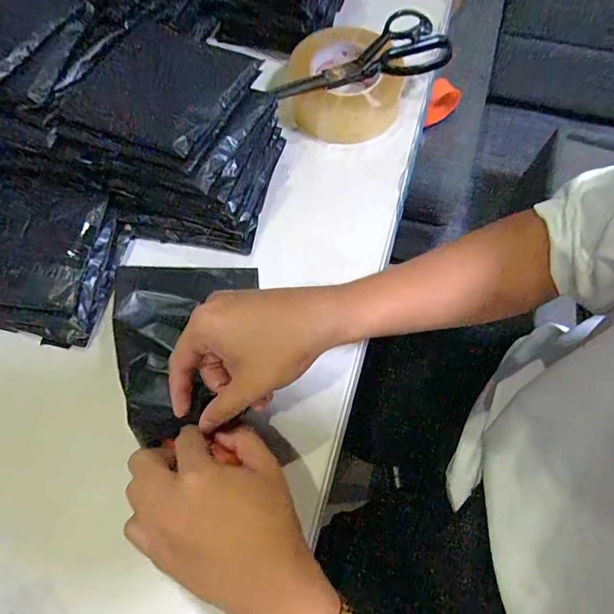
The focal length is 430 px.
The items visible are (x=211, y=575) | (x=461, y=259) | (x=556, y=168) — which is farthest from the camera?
(x=556, y=168)

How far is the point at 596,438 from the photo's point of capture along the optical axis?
0.291m

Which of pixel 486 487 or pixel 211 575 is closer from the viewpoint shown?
pixel 211 575

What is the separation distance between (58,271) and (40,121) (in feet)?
0.435

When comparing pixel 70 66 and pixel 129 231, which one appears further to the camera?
pixel 129 231

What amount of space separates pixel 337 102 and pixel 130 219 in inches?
10.27

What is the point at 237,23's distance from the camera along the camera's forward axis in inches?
21.84

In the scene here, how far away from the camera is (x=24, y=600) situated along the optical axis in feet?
1.174

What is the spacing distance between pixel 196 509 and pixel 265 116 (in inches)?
13.68

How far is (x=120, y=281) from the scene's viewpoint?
1.345ft

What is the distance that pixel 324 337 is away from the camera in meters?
0.308

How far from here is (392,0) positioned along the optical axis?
0.610 m

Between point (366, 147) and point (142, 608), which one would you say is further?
point (366, 147)

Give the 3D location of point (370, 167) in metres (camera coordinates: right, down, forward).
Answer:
(0.077, -0.166, 0.516)

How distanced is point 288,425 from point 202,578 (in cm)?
14.7

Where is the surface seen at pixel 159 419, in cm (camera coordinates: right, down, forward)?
(-11.9, 9.2, 35.1)

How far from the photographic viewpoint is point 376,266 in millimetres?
563

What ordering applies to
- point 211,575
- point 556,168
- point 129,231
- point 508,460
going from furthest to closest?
1. point 556,168
2. point 129,231
3. point 508,460
4. point 211,575

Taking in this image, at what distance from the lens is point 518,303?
1.195 ft

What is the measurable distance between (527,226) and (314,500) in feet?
0.979

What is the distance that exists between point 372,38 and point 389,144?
0.400 feet

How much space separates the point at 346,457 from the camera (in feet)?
2.178

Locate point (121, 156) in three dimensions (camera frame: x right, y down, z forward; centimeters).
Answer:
(-16.3, -13.2, 39.4)
